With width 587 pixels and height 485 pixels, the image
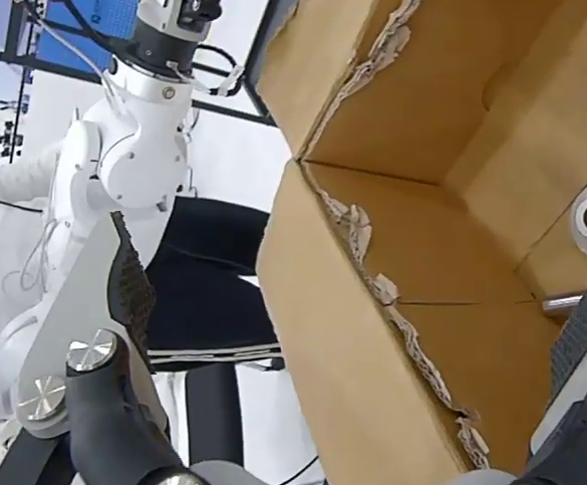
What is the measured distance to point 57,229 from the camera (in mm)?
487

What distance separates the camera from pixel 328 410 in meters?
0.323

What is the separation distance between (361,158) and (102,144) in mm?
240

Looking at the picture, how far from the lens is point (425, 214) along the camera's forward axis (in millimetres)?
398

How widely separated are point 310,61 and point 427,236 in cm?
16.8

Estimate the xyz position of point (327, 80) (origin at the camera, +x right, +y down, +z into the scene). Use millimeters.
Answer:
(19, -120, 350)

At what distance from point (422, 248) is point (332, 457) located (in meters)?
0.152

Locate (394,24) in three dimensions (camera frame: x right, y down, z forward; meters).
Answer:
(0.064, -0.151, 0.314)

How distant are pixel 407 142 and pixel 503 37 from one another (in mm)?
116

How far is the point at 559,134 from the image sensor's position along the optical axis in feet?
1.124

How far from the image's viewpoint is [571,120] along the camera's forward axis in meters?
0.333

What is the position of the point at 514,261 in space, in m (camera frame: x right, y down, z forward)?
(0.174, 0.017, 0.378)

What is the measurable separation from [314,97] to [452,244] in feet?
0.522

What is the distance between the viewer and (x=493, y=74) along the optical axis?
0.374 m

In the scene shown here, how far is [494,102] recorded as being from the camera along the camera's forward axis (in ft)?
1.305

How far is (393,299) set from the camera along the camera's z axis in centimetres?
29.6

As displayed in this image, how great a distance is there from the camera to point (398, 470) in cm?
26.3
